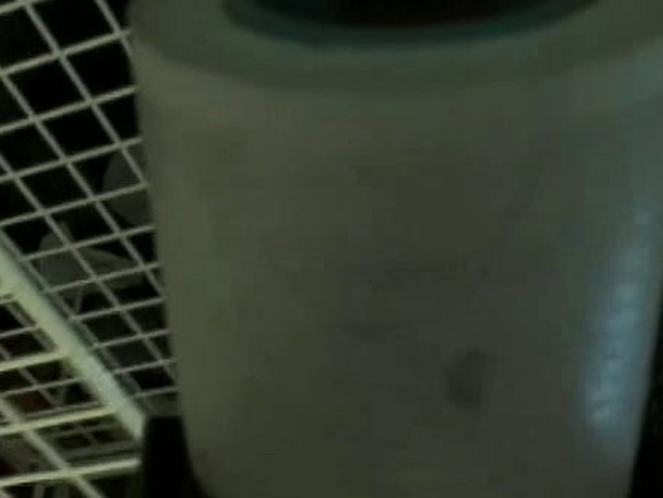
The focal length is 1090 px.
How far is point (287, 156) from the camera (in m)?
0.104
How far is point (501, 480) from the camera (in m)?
0.124
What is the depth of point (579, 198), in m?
0.106
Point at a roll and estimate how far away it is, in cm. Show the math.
Position in the image: (390, 345)
Edges: (164, 271), (650, 352)
Size in the image = √((650 − 164)² + (352 − 271)²) = 493 px
True size ≈ 5.6 cm
Depth = focal length × true size ÷ size in the image = 1090 × 5.6 ÷ 493 = 12.4 cm
